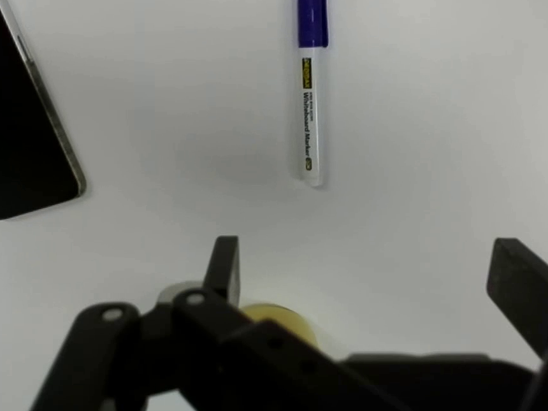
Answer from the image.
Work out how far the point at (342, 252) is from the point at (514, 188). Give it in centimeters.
14.0 cm
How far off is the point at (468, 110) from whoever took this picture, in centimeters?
33.3 cm
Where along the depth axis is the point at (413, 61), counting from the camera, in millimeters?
320 mm
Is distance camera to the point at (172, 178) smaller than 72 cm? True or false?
true
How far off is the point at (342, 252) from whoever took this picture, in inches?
14.4 in
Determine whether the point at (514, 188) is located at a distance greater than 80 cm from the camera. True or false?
false
